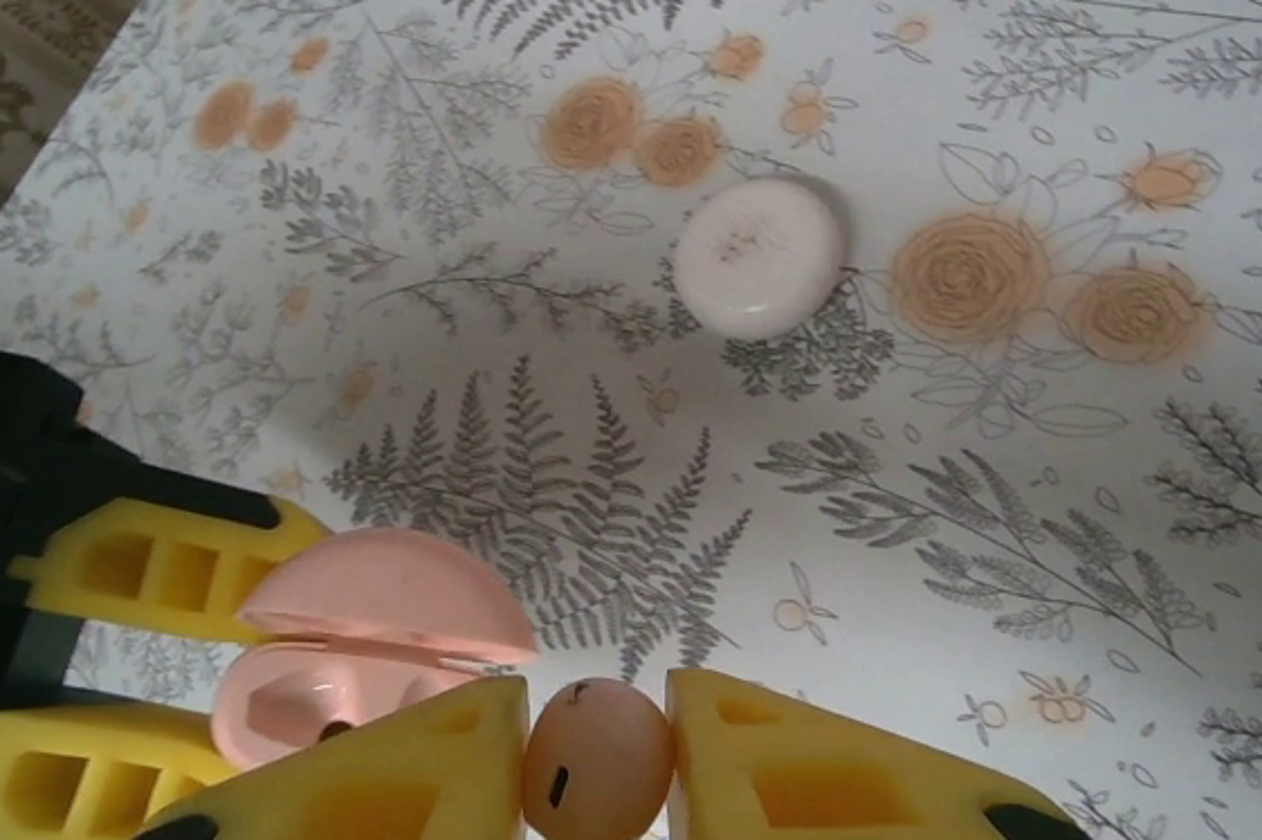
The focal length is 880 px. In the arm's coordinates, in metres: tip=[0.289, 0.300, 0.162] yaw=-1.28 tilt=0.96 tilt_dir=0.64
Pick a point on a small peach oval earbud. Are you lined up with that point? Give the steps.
Small peach oval earbud: at (602, 742)
Spot straight below the gripper: (597, 715)
Gap right in the picture: about 0.006 m
Gap up in the picture: about -0.003 m
Picture right, in the arm's axes = (cos(yaw), sin(yaw)) = (cos(-1.28), sin(-1.28)) = (0.287, -0.958)
Picture up, in the arm's axes = (-sin(yaw), cos(yaw)) = (0.958, 0.287)
Move = gap right * picture right + gap up * picture up = 0.006 * (0.287, -0.958) + (-0.003) * (0.958, 0.287) = (-0.001, -0.007) m
New position = tip + move = (0.289, 0.300) + (-0.001, -0.007) = (0.288, 0.293) m
Length of the move = sqrt((-0.001)^2 + (-0.007)^2) = 0.007 m
Lined up (within 0.02 m)? 0.007 < 0.02, so yes
